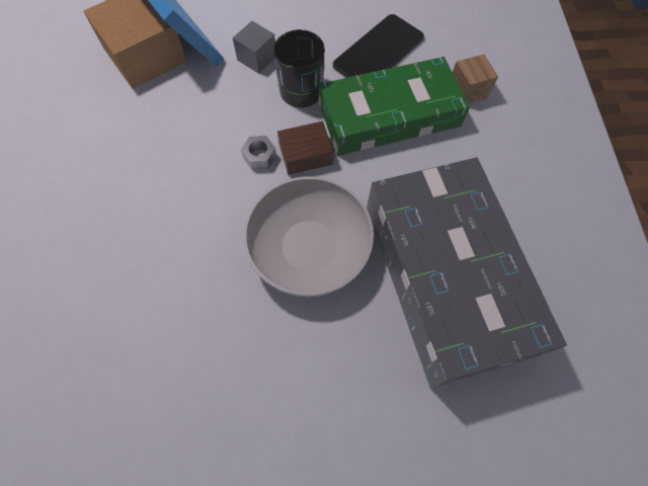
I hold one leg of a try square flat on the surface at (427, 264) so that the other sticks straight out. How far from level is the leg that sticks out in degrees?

roughly 90°

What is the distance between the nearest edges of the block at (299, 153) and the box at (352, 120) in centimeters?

roughly 0.9 centimetres

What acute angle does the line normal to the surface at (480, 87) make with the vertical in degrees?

roughly 89°

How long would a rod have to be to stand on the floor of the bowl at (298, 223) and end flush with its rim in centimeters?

roughly 3.8 centimetres

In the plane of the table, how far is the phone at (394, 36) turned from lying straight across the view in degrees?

roughly 47°

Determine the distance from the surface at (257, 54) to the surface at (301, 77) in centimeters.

roughly 9.4 centimetres

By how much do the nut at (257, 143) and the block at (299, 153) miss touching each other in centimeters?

roughly 0.7 centimetres

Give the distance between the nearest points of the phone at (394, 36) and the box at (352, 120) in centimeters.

roughly 0.6 centimetres

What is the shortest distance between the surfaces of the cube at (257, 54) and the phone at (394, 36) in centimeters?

roughly 8.4 centimetres

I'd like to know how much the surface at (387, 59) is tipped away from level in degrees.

roughly 1°

